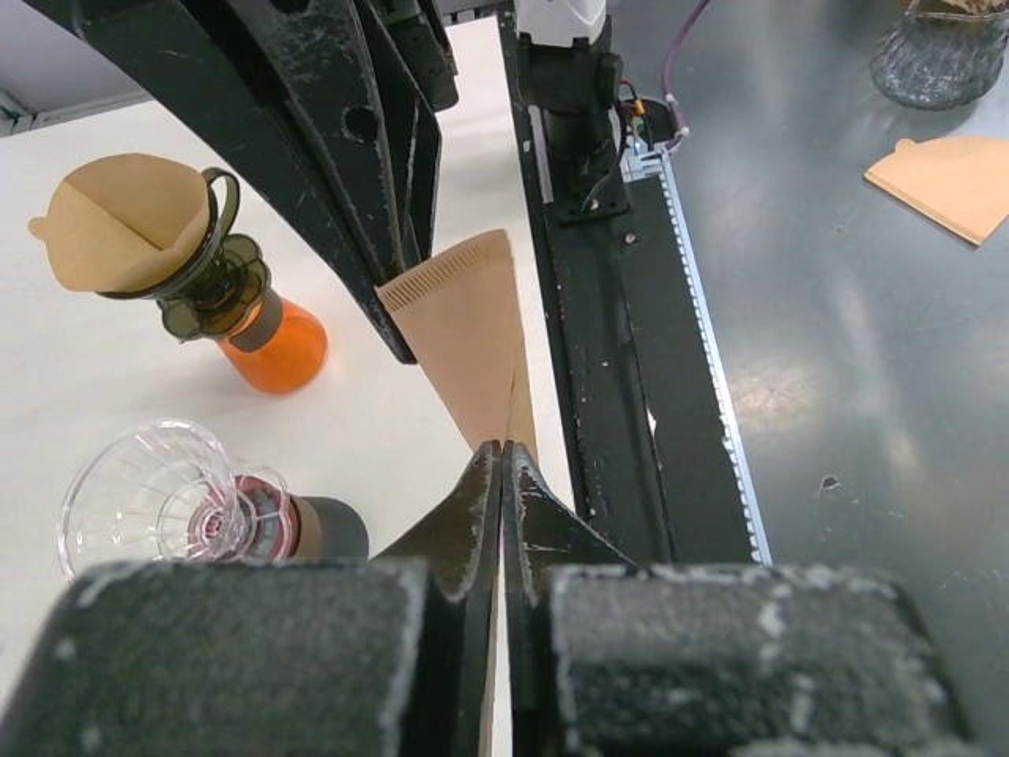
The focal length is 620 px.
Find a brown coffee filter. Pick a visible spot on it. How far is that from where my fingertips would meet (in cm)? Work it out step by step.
Where the fingertips would meet: pixel (502, 456), depth ≈ 14.9 cm
Brown coffee filter: pixel (128, 216), depth ≈ 43.5 cm
Forward = object depth − fingertip depth = 43.5 − 14.9 = 28.6 cm
Right of the fingertips ≈ -27.0 cm
Down from the fingertips ≈ -13.6 cm
Straight-line distance = √(forward² + right² + down²) = √(28.6² + (-27.0)² + (-13.6)²) = 41.6 cm
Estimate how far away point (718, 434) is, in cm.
50.2
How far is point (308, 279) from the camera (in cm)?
63.7
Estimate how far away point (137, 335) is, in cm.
65.2
